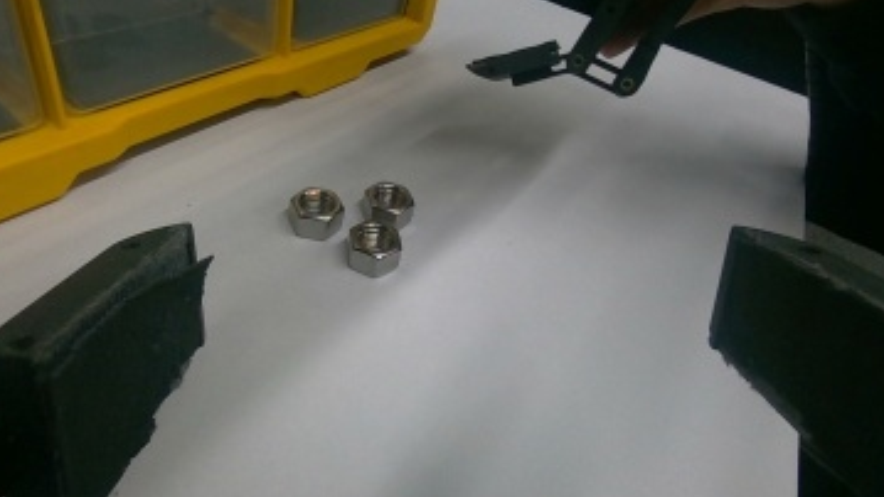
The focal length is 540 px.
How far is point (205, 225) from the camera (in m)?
0.221
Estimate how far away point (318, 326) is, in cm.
19.5
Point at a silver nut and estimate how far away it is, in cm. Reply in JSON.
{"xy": [387, 202], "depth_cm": 24.5}
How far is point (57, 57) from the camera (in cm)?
20.0
